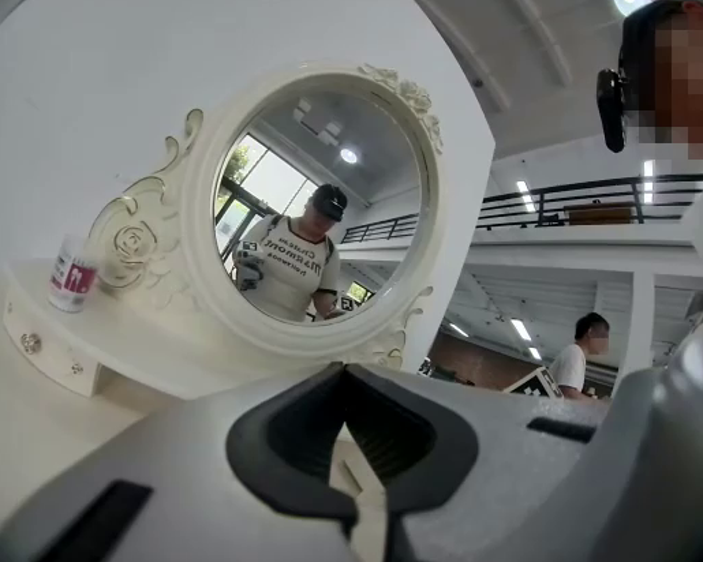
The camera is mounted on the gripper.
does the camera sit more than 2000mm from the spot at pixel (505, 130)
Yes.
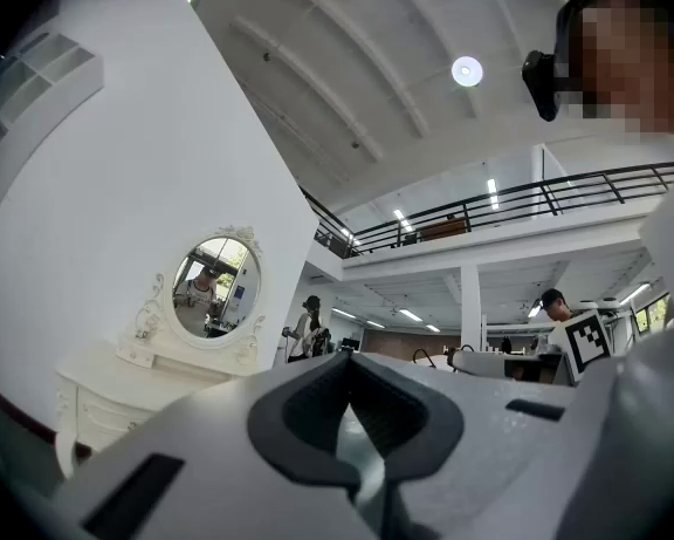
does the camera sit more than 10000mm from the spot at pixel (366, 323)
No.
